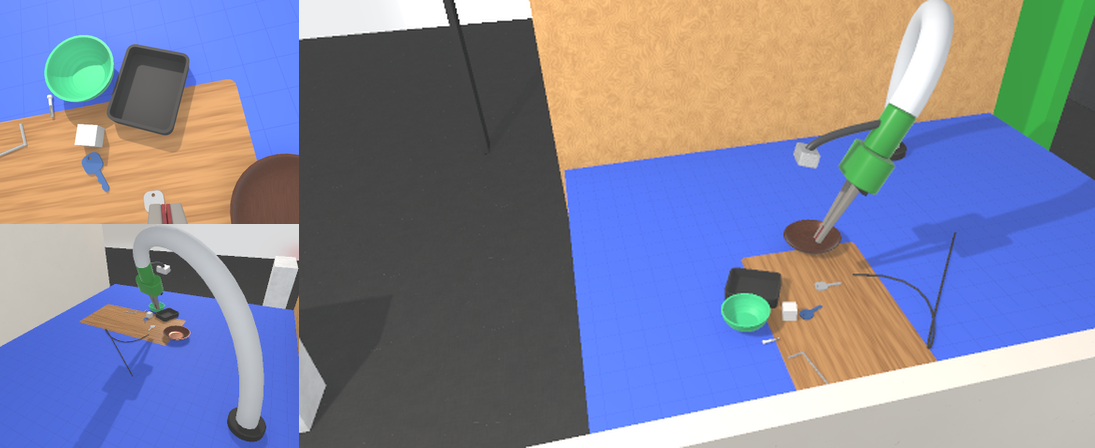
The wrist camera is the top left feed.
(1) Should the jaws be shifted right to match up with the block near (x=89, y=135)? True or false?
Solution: false
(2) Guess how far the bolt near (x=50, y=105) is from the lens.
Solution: about 26.5 cm
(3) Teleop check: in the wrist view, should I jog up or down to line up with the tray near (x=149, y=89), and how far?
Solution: up by 5.7 cm
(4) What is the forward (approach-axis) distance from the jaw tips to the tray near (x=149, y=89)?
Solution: about 13.9 cm
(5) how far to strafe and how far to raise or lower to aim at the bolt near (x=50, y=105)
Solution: left by 13.4 cm; up by 3.6 cm
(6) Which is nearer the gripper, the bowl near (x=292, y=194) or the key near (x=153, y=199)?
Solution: the key
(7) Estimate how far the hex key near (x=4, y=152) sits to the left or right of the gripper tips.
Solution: left by 18.8 cm
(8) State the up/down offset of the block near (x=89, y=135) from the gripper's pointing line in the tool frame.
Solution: up by 1.2 cm
